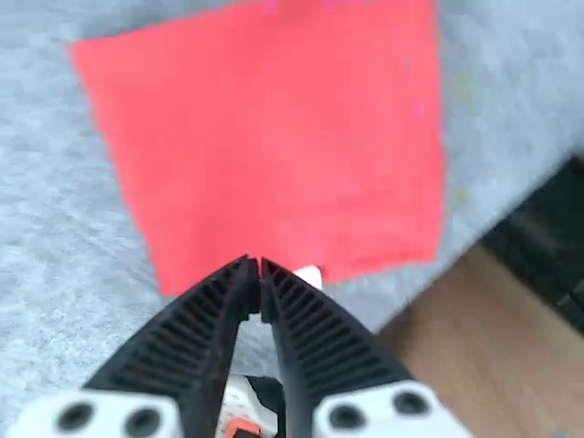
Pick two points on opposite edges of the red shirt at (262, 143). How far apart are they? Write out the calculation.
True size ≈ 18.2 cm
Endpoints: (113, 156), (441, 129)
Size in pixels = √((441 − 113)² + (156 − 129)²) = 329 px
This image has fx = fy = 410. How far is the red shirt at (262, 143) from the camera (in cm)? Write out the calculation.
Distance = focal length × true size ÷ size in pixels = 410 × 18.2 ÷ 329 = 22.7 cm
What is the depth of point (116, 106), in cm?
22.0
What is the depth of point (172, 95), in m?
0.218
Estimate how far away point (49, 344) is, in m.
0.274
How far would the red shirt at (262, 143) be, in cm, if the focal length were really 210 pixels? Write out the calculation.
Distance = focal length × true size ÷ size in pixels = 210 × 18.2 ÷ 329 = 11.6 cm
